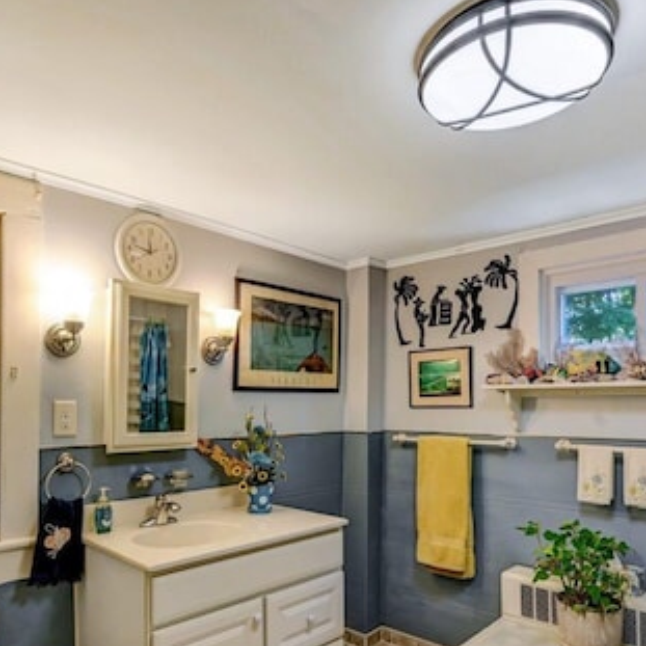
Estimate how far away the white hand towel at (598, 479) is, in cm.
227.9
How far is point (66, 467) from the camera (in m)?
2.01
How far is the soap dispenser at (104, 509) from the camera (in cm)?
203.5
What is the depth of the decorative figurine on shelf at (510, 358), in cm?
254.1
